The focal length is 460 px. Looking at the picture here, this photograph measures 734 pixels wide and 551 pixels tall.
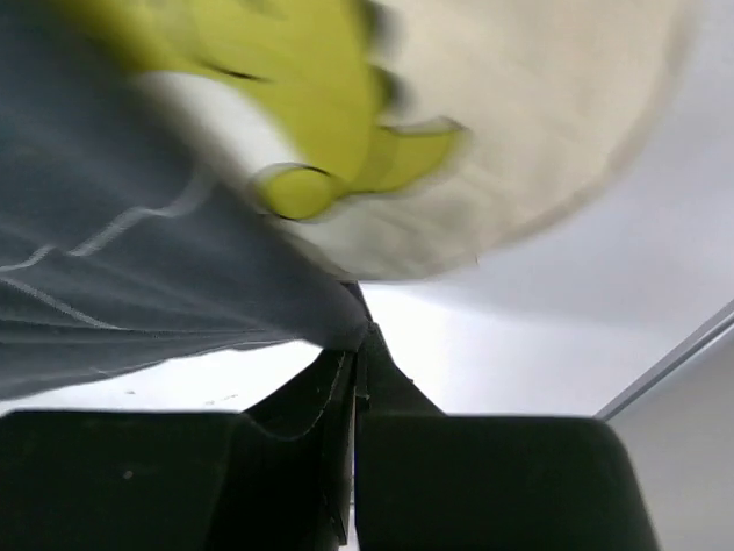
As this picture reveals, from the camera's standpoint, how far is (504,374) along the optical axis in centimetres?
26.1

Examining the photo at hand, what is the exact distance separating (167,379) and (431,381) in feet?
0.51

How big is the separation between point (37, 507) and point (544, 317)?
22.5 cm

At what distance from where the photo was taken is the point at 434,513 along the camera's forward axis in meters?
0.03

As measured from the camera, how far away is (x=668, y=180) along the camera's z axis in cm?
17.0

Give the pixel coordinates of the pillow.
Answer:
(519, 135)

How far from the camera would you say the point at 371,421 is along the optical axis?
0.03 meters

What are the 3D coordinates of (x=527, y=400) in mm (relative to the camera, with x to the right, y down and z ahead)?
(100, 78, 280)

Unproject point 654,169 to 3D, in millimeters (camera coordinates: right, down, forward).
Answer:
(108, -40, 167)

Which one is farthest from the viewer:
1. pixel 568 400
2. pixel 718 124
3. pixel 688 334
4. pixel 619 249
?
pixel 568 400

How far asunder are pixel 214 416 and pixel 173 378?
26.2 centimetres

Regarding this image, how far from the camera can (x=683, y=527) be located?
0.28 meters

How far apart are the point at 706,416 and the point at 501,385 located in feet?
0.45

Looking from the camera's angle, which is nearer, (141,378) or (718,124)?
(718,124)

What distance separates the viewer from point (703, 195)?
17.4cm

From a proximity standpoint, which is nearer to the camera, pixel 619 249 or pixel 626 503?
pixel 626 503

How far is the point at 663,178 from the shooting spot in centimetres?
17.0

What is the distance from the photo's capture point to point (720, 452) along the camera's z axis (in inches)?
10.55
